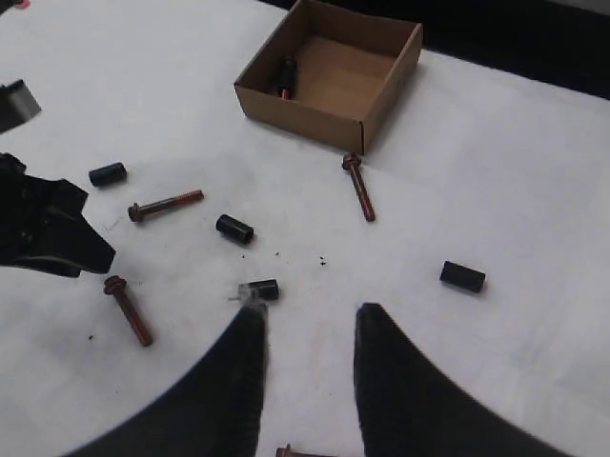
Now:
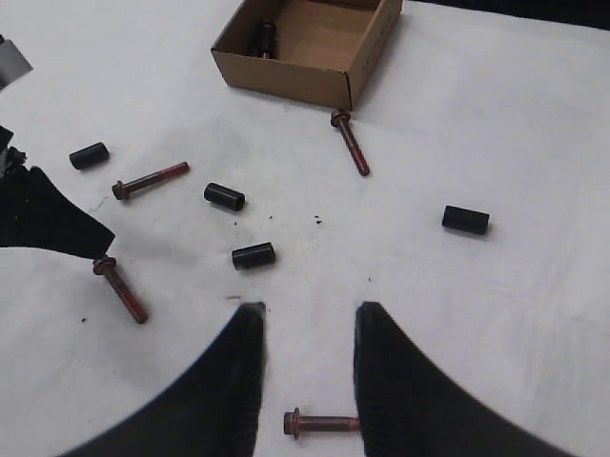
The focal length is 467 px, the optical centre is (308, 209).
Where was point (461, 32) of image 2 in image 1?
[474, 89]
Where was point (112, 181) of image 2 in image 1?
[129, 203]
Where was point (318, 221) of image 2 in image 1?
[323, 262]
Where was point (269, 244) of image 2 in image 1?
[274, 281]
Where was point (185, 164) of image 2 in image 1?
[199, 192]
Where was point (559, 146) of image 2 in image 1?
[557, 212]
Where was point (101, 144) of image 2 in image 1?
[120, 164]
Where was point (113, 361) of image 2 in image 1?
[116, 381]
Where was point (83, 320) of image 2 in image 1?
[90, 337]
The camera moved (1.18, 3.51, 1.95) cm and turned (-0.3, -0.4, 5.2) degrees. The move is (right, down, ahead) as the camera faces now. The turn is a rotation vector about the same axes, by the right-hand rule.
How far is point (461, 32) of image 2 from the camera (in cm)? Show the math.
Same point in image 1: (474, 89)
Lens distortion: small
With the camera's turn undone = (474, 89) rotated by (0.3, 0.4, -5.2) degrees = (466, 71)
Shift in y = 71 - 32 = 39 px
Pixels from centre = 71 - 209 = -138 px
Depth = (focal length × move down - pixels from centre × move ahead) / shift = (467 × 3.51 - (-138) × 1.95) / 39 = (1639.17 - (-269.1)) / 39 = 1908.27 / 39 = 48.9 cm
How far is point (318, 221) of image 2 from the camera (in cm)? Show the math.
Same point in image 1: (323, 262)
Lens distortion: small
With the camera's turn undone = (323, 262) rotated by (0.3, 0.4, -5.2) degrees = (331, 258)
Shift in y = 258 - 221 = 37 px
Pixels from centre = 258 - 209 = 49 px
Depth = (focal length × move down - pixels from centre × move ahead) / shift = (467 × 3.51 - 49 × 1.95) / 37 = (1639.17 - 95.55) / 37 = 1543.62 / 37 = 41.7 cm
